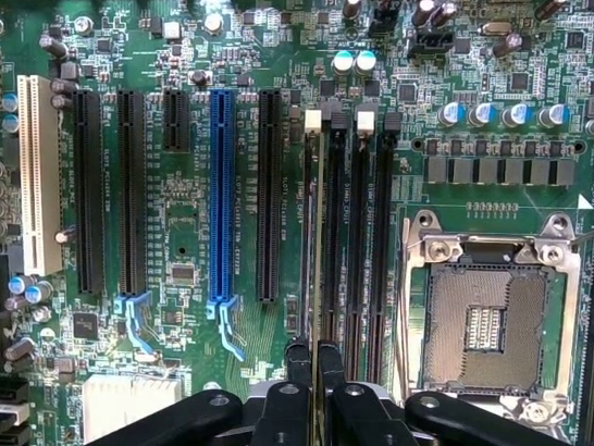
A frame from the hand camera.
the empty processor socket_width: 48 millimeters
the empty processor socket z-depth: 186 millimeters
